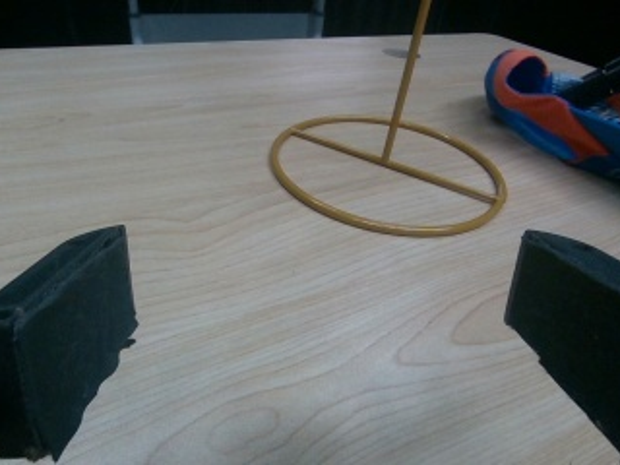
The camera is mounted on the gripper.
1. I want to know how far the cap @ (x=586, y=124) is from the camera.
The cap @ (x=586, y=124) sits about 319 mm away.
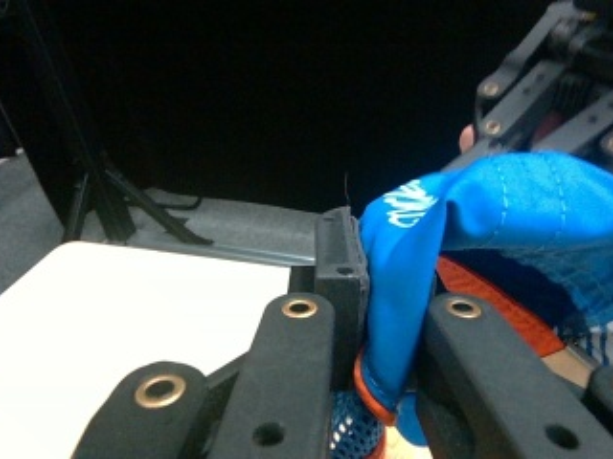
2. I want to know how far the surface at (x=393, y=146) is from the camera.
The surface at (x=393, y=146) sits about 1352 mm away.
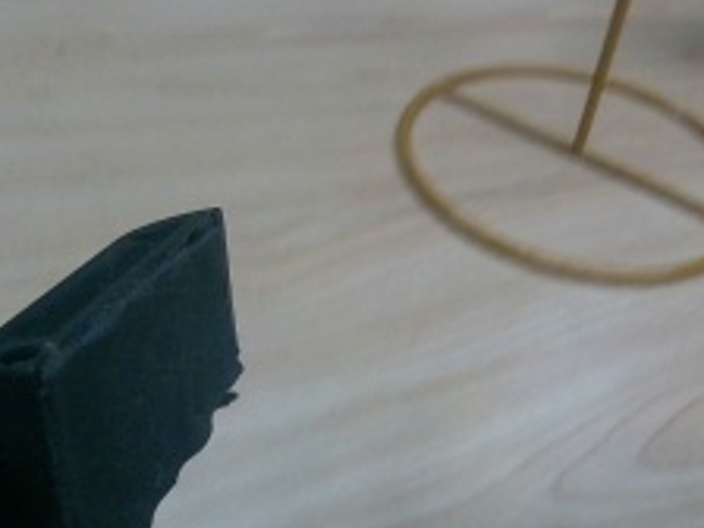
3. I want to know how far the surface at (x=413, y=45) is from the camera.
The surface at (x=413, y=45) sits about 364 mm away.
